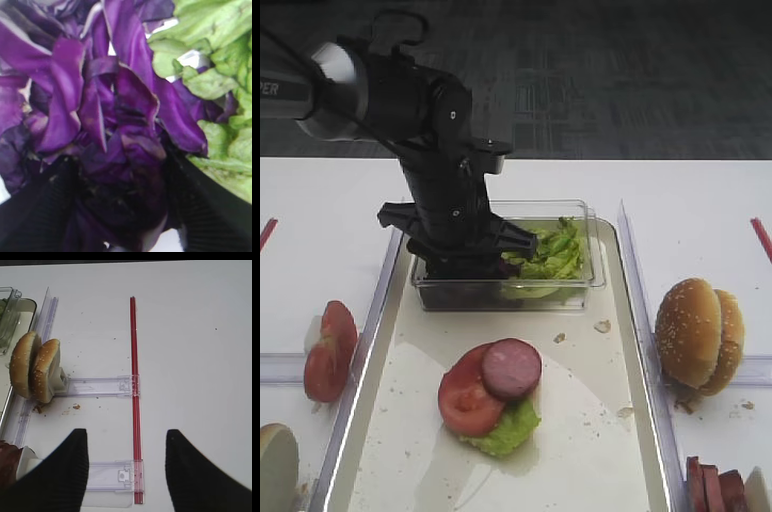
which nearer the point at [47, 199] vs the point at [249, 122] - The point at [47, 199]
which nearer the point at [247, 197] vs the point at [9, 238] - The point at [9, 238]
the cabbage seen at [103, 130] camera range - 0.11 m
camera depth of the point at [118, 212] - 0.12 m
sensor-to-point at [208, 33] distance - 0.11 m
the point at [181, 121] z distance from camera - 0.12 m
